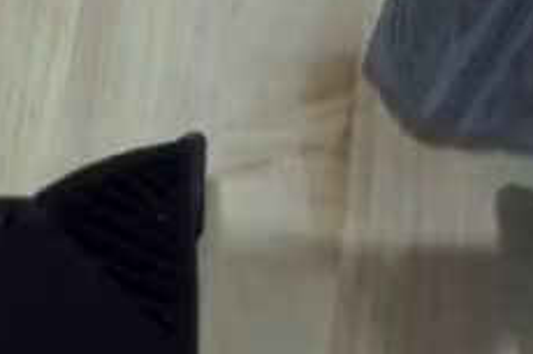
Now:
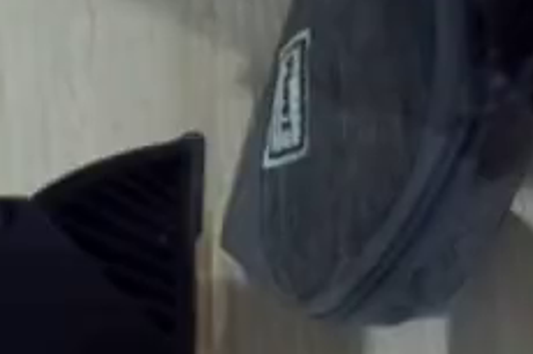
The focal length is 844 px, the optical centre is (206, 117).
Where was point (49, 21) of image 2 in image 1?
out of view
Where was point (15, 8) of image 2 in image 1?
out of view
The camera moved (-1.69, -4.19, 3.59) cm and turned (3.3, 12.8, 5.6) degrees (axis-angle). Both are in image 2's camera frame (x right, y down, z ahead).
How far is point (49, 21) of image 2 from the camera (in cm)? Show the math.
In image 1: out of view, so can't triangulate
Depth by eye ~ 28.7 cm
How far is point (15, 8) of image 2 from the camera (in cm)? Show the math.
In image 1: out of view, so can't triangulate
Depth by eye ~ 28.8 cm
